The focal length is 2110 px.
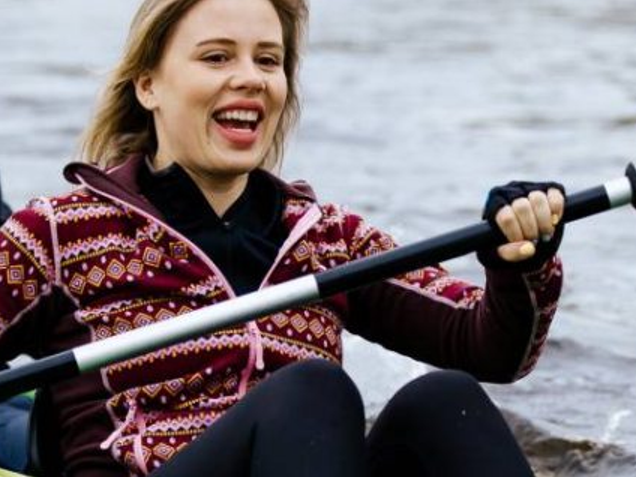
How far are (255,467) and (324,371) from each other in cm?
17

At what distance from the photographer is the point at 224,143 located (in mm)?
3377

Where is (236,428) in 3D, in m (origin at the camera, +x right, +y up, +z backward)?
(-0.12, -0.28, -3.13)

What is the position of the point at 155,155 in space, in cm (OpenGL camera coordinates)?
(-28, 14, -358)

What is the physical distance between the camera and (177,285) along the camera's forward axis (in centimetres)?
342

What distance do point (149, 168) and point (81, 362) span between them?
391mm

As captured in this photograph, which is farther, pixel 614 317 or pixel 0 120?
pixel 0 120

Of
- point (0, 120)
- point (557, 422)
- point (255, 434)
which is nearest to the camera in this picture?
point (255, 434)

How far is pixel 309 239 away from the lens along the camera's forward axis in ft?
11.5

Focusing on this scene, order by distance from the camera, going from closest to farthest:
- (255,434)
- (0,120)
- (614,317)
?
(255,434)
(614,317)
(0,120)

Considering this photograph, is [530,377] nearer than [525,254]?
No

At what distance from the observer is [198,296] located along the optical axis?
3420 millimetres

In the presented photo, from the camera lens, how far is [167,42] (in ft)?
11.3

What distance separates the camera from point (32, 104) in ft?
41.3

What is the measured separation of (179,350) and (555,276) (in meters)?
0.61

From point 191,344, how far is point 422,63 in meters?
11.9

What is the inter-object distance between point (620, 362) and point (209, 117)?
3389mm

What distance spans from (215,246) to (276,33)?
1.18ft

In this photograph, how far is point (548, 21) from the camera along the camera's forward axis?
1862 centimetres

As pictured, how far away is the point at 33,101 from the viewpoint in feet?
41.7

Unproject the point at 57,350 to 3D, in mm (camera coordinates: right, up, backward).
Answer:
(-434, -187, -3507)

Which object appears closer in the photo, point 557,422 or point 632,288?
point 557,422

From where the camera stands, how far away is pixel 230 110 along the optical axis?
11.1ft
